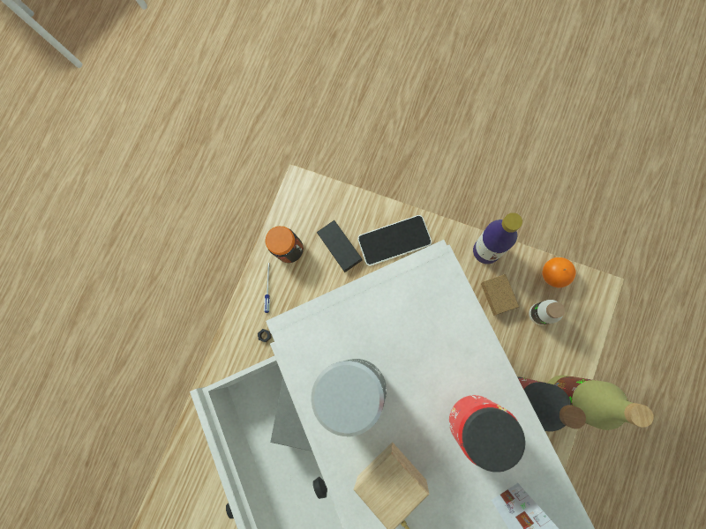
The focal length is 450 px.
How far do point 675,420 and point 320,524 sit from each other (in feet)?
4.29

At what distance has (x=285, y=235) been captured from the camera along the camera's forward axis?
0.94 meters

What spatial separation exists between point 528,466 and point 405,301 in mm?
238

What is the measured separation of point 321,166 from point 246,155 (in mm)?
308

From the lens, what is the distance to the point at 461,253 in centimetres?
99.0

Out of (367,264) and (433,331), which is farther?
(367,264)

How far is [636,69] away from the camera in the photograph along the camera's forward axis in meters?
1.71

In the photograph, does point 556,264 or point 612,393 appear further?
point 556,264

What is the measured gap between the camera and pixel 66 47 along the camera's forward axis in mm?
1981

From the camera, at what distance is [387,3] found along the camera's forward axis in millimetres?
1862

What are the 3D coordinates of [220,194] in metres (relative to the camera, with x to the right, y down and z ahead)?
(-0.523, -0.276, 1.780)

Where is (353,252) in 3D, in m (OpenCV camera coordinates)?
(0.001, -0.026, 0.990)

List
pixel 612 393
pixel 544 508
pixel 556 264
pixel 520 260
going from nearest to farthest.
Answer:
1. pixel 544 508
2. pixel 612 393
3. pixel 556 264
4. pixel 520 260

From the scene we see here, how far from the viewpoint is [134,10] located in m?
1.98

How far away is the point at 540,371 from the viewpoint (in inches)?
36.60

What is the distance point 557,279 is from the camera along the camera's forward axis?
0.91 metres

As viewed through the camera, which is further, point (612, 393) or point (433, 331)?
point (612, 393)

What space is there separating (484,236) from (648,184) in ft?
3.73

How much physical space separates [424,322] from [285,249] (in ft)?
1.46

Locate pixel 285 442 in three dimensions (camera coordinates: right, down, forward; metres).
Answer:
(-0.109, 0.288, 0.733)

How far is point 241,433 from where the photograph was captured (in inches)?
31.64

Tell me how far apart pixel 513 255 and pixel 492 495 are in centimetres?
57.0

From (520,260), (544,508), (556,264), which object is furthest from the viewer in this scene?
(520,260)
